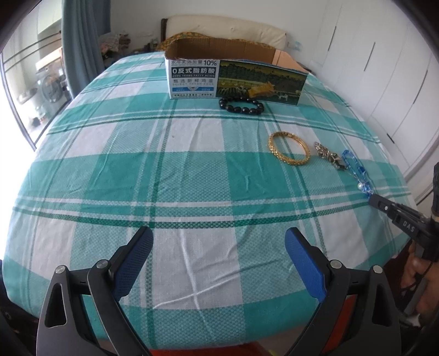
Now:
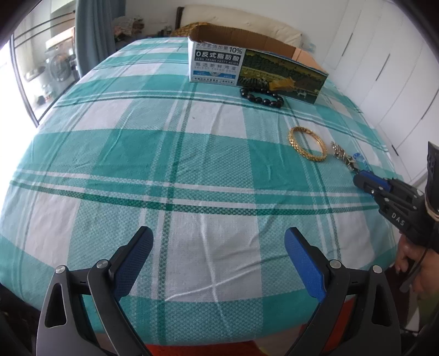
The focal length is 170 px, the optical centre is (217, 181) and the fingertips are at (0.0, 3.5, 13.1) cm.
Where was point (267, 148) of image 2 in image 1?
[245, 158]
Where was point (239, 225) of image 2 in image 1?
[217, 237]
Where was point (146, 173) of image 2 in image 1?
[130, 194]
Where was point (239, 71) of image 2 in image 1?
[216, 83]
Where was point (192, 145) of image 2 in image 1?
[171, 165]
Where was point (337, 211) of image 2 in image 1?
[322, 214]
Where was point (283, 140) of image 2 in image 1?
[262, 147]
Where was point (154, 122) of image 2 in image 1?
[137, 144]
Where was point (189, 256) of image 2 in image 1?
[171, 268]
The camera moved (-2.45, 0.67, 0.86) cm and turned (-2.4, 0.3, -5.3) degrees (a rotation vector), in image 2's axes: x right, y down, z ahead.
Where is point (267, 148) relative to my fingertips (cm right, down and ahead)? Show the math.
Match in image 1: (245, 158)
Lens distortion: too large to triangulate
Depth ≈ 19.9 cm
Right of the camera ≈ 6.0 cm
Down from the camera ≈ -4.1 cm
Offset = (right, down, depth) - fingertips = (6.0, -4.1, 19.9) - (0.0, 3.5, 13.1) = (6.0, -7.6, 6.8) cm
Between the fingers? no
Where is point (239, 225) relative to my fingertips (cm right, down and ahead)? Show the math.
Match in image 1: (217, 237)
Lens distortion: small
Without the rotation = (217, 237) rotated by (2.4, -0.3, 5.3) degrees = (211, 229)
Disparity in x = 211 - 239 = -28 px
Pixels from centre = 211 - 217 = -6 px
Depth = (focal length · move right - pixels from centre · move ahead) / disparity = (170 · (-2.45) - (-6) · 0.86) / (-28) = (-416.5 - (-5.16)) / (-28) = -411.34 / (-28) = 14.7 cm
Right of the camera = (x - centre x) · depth / focal length = (239 - 217) · 14.7 / 170 = 1.9 cm
Down from the camera = (y - centre y) · depth / focal length = (225 - 181) · 14.7 / 170 = 3.8 cm
Offset = (right, down, depth) - fingertips = (1.9, 3.8, 14.7) - (0.0, 3.5, 13.1) = (1.9, 0.3, 1.6) cm
Between the fingers? maybe
